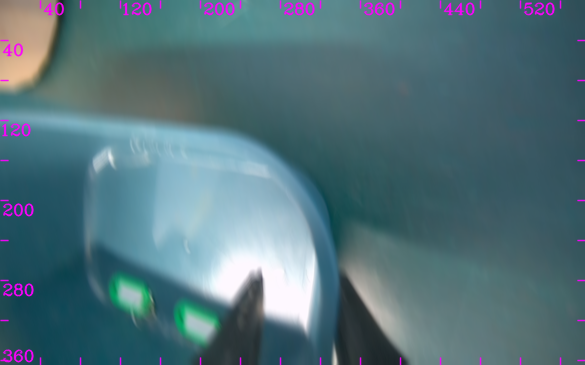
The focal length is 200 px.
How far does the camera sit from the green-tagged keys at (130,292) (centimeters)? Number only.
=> 17.2
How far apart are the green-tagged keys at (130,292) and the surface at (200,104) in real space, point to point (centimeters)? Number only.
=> 15.7
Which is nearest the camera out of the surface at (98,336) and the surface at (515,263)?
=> surface at (515,263)
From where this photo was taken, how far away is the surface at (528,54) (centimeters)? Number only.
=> 9.5
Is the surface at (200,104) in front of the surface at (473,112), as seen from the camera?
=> no
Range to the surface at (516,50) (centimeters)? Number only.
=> 9.7
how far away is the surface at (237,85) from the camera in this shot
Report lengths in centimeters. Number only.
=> 14.3
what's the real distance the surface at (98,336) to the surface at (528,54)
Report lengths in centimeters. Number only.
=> 31.2
